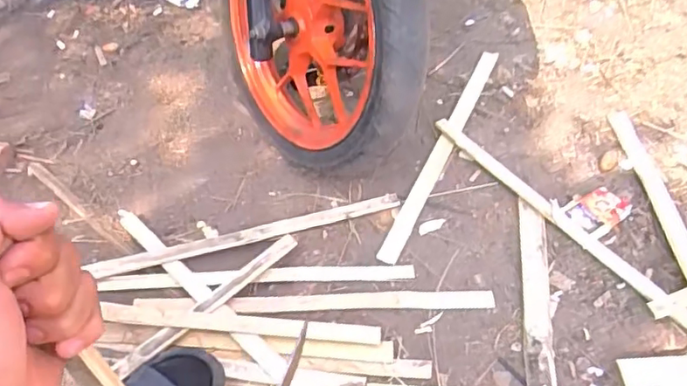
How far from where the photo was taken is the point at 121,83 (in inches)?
47.34

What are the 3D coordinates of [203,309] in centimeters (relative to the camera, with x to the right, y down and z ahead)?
(-19.6, 16.3, 80.9)

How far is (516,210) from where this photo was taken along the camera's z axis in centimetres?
94.8

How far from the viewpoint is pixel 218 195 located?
98.8 cm

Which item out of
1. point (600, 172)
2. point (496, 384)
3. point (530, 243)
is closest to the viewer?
point (496, 384)

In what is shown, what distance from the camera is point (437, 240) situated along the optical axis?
3.013ft

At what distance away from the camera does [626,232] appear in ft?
2.970

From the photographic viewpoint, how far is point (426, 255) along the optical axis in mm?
896

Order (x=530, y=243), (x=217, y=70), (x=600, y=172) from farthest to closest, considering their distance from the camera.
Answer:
(x=217, y=70)
(x=600, y=172)
(x=530, y=243)

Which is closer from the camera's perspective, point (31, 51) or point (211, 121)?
point (211, 121)

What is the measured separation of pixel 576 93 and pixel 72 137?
38.73 inches

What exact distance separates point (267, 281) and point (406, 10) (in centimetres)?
43.7

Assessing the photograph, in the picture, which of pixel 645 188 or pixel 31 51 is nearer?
pixel 645 188

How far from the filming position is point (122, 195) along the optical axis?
1011 mm

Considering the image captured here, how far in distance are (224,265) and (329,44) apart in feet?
1.274

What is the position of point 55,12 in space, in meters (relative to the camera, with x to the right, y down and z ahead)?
(-0.673, -0.422, 1.352)

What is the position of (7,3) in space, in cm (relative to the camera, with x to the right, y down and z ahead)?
(-82.2, -46.3, 141.5)

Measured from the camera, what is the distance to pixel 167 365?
0.745 m

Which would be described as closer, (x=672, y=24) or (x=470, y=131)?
(x=470, y=131)

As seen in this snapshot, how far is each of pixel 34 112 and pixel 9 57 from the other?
0.217m

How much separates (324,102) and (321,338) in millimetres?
518

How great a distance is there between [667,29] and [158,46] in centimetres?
113.6

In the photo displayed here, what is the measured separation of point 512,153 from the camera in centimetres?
104.5
